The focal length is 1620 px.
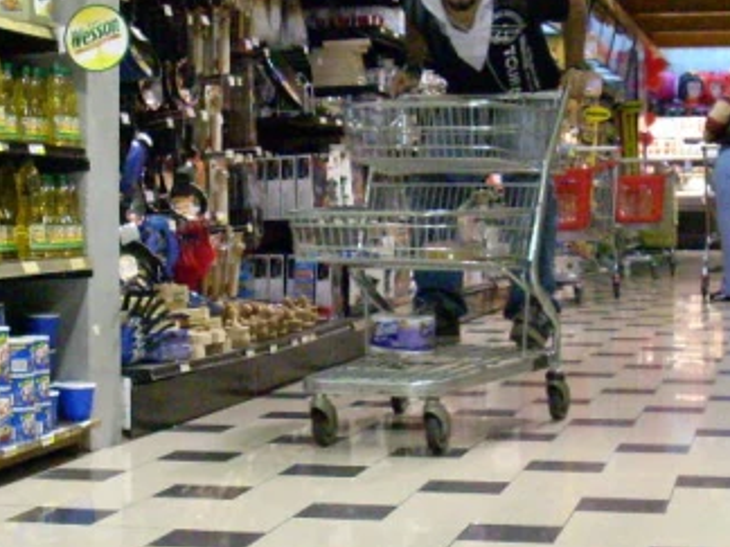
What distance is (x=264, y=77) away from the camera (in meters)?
6.84

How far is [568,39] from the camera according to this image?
5428 mm

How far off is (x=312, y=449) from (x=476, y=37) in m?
1.64

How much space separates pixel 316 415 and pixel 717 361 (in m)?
2.98

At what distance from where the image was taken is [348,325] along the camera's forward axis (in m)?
7.08

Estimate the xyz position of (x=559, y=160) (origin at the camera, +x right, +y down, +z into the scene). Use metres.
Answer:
(0.71, -0.41, 5.84)

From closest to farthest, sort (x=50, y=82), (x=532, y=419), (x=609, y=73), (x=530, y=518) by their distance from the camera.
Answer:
(x=530, y=518)
(x=50, y=82)
(x=532, y=419)
(x=609, y=73)

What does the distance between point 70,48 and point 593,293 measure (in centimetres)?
834

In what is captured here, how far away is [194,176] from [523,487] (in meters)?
2.39

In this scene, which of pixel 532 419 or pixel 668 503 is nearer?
pixel 668 503

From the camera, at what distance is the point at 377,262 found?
4.80 metres

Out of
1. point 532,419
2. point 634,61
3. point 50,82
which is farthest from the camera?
point 634,61

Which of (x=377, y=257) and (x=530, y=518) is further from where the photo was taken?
(x=377, y=257)

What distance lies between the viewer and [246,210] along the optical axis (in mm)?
6843

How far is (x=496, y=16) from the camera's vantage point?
217 inches

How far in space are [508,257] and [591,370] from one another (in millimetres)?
2144

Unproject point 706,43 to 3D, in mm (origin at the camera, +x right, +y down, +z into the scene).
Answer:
(5144, -3464, 24230)

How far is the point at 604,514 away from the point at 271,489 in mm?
862

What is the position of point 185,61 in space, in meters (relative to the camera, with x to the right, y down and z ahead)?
(-0.67, -0.79, 6.09)

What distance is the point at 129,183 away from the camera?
5397 mm

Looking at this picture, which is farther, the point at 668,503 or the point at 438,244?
the point at 438,244

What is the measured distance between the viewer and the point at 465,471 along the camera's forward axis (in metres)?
4.37

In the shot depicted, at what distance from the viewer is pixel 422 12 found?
555 centimetres
